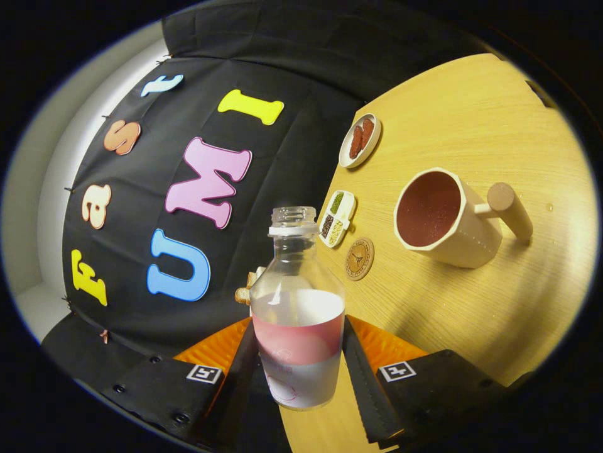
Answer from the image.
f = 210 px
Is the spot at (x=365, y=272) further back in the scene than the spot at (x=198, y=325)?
no
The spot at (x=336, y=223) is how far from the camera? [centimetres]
54 centimetres
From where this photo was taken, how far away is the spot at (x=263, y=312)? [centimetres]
11 centimetres
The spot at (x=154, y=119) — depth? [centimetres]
65 centimetres
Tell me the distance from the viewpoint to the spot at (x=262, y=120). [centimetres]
76 centimetres
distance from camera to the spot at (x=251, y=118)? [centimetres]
75 centimetres
